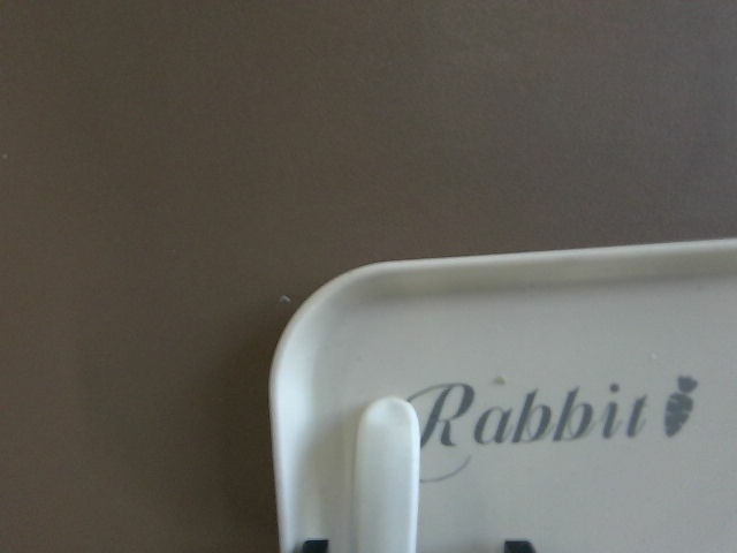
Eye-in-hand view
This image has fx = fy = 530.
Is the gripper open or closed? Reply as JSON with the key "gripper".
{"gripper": "open"}
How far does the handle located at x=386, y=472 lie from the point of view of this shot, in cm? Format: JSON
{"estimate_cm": 15.1}
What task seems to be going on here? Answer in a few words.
Reaching for a white utensil
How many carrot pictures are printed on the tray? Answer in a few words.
One carrot picture
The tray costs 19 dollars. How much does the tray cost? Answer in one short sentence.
The tray costs 19 dollars.
